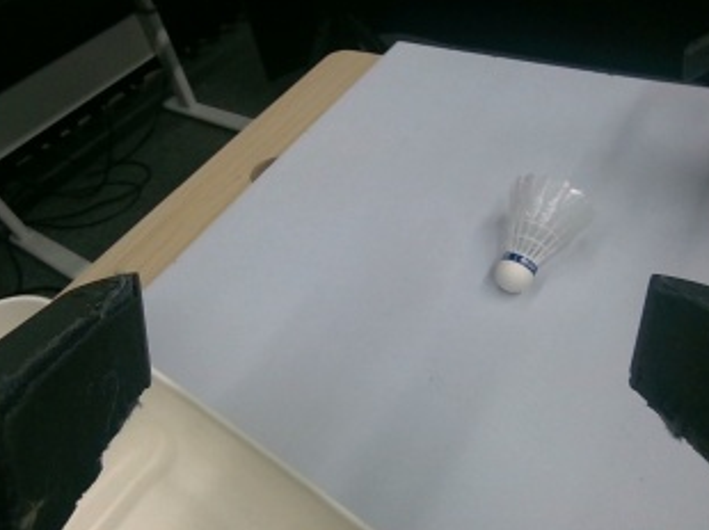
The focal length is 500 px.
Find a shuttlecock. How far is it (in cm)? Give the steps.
Pixel: (534, 234)
Endpoints: (531, 281), (554, 179)
Size in the image = sqrt((554 - 531)^2 + (281 - 179)^2) = 105 px
Actual size ≈ 7.4 cm
Depth = focal length * actual size / size in the image = 500 * 7.4 / 105 = 35.2 cm
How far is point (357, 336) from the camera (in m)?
0.363
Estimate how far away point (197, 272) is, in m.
0.434
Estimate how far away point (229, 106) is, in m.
1.915
